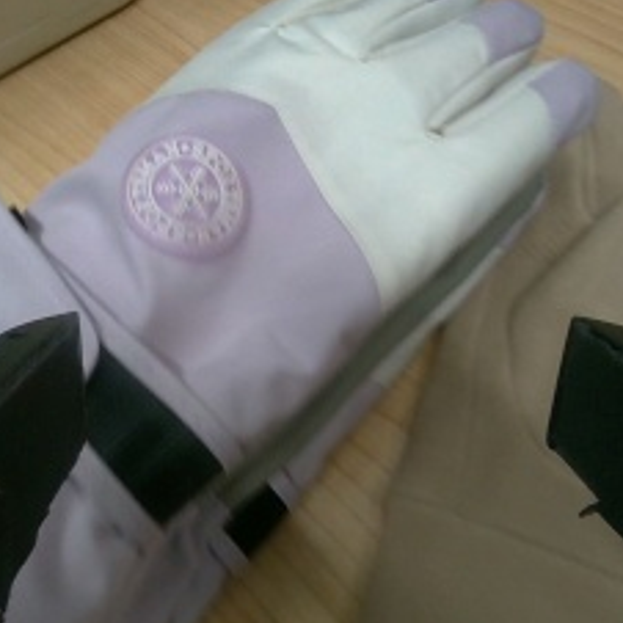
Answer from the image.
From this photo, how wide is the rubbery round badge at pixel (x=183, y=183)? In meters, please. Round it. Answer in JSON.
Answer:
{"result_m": 0.03}
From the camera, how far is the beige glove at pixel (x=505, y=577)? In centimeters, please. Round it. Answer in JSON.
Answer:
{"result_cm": 16}
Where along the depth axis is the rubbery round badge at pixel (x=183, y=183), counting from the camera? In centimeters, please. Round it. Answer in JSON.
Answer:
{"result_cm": 14}
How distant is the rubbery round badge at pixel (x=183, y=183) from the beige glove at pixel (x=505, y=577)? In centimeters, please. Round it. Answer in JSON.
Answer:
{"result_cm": 13}
